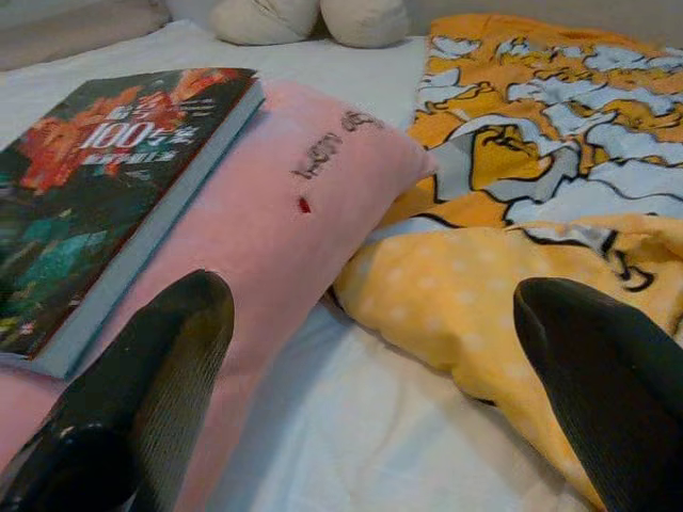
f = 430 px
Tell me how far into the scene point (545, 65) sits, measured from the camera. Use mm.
Approximately 805mm
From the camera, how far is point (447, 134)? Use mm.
Approximately 518mm
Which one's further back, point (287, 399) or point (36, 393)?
Point (287, 399)
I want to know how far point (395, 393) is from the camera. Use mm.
Approximately 261mm
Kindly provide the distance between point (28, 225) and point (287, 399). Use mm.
Approximately 163mm
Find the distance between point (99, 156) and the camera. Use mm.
Approximately 238mm
